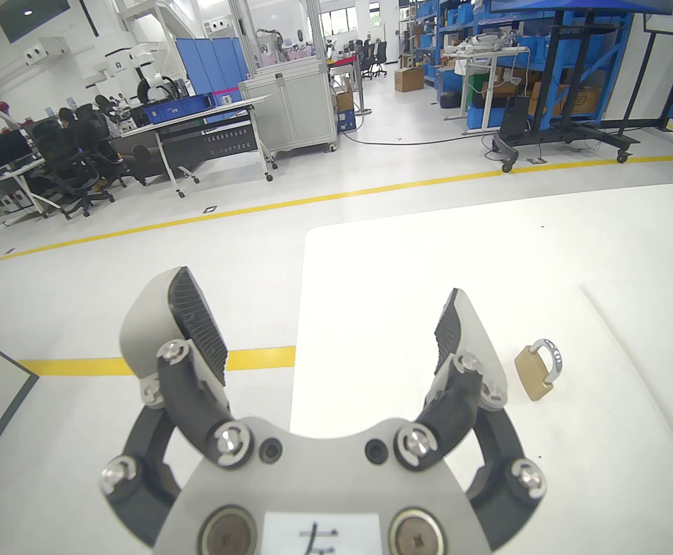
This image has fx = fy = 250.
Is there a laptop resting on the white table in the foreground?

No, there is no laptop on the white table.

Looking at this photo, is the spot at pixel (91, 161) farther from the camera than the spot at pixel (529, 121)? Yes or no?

yes

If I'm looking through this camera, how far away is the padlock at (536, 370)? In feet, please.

0.8 feet

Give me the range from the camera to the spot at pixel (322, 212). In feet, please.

7.0 feet

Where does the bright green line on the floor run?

The line on the floor is yellow rather than green, and it runs across the room beyond the white table.

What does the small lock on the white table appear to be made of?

Metal

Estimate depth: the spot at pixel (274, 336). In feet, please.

4.3 feet

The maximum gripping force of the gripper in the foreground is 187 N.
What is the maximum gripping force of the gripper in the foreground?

187 N

